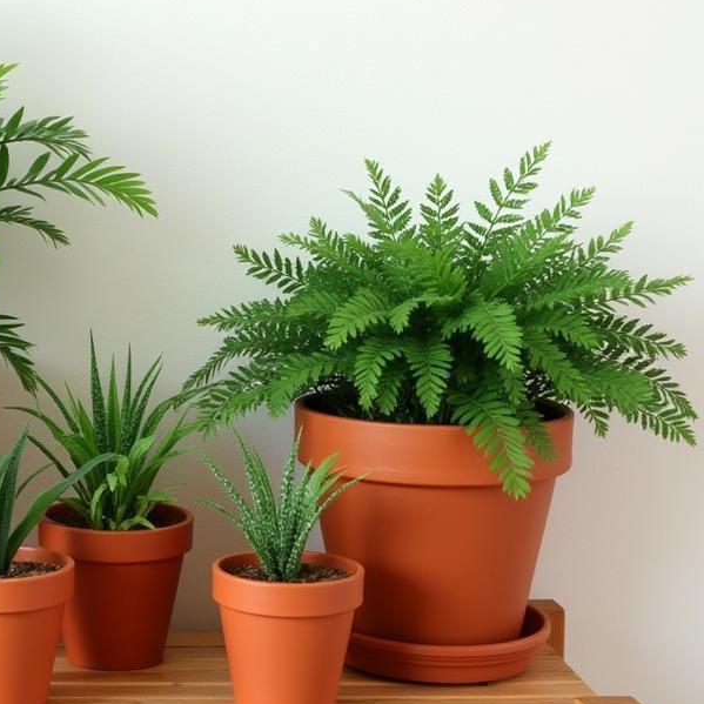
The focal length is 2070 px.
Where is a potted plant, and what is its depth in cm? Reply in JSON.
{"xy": [447, 386], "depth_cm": 163.8}
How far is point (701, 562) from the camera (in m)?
1.858
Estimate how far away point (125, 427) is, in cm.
169.2
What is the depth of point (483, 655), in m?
1.640
